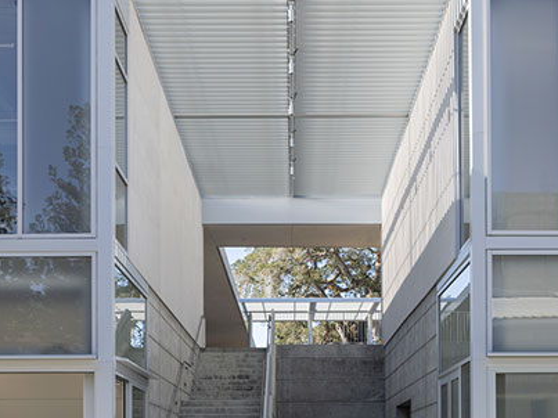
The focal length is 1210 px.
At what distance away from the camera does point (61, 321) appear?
13.8 metres

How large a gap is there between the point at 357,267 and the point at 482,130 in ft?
121

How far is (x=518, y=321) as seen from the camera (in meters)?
13.7

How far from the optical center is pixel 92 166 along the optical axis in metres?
14.0

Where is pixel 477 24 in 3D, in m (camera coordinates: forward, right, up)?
(13.97, 2.27, 2.12)

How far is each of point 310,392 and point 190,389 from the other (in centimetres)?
404

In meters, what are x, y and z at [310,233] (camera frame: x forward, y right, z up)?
(30.78, 0.81, -0.62)

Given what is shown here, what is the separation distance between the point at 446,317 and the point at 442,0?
4.30 metres

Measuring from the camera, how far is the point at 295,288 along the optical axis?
5096 centimetres

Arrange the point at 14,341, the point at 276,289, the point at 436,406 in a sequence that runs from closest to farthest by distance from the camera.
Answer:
the point at 14,341, the point at 436,406, the point at 276,289

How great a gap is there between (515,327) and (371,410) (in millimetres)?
13707

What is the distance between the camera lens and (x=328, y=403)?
1066 inches

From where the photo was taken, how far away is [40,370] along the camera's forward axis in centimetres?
1378

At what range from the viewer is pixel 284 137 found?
78.7 feet

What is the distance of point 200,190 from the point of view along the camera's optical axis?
2875cm

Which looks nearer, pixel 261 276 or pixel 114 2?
pixel 114 2

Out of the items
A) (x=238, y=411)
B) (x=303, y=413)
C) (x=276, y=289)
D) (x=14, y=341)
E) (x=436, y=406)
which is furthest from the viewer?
(x=276, y=289)

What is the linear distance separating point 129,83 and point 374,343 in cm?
1485

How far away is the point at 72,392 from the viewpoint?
68.1ft

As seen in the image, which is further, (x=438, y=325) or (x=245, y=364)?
(x=245, y=364)

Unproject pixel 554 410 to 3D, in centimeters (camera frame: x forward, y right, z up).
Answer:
(1361, 311, -227)

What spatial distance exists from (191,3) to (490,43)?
4585mm

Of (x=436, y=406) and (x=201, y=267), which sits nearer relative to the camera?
(x=436, y=406)
